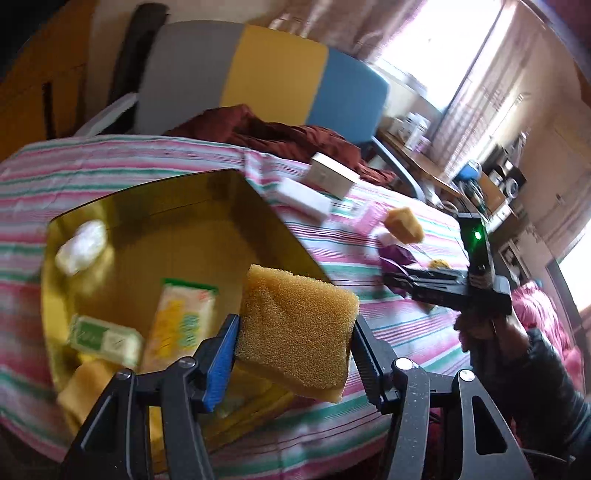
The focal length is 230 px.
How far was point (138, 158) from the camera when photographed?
324 millimetres

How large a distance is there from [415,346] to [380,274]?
134 mm

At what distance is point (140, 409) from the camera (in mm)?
56

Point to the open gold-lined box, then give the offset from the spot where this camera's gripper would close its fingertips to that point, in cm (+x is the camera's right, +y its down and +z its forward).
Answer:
(207, 221), offset (-11.8, -8.5, 16.3)

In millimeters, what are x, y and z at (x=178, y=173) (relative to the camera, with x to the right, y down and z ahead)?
(-199, -145, 333)

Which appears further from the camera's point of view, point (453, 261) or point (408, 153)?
point (408, 153)

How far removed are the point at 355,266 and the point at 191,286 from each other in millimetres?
242

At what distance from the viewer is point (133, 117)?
64.8 cm

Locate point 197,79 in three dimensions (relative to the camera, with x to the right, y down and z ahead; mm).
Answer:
(-389, -720, 637)

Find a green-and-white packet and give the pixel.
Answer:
(105, 338)

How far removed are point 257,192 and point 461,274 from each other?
30.2 cm

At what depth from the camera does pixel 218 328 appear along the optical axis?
0.701 feet

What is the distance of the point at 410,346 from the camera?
0.28m

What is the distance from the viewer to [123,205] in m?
0.22

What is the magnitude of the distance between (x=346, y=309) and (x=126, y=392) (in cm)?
10.7

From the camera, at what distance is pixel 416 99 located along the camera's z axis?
111.4 centimetres

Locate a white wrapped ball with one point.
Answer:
(81, 244)

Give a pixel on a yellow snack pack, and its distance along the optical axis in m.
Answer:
[180, 317], 0.181 m

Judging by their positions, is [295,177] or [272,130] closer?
[295,177]

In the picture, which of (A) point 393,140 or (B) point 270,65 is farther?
(A) point 393,140

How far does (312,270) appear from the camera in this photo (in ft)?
0.81
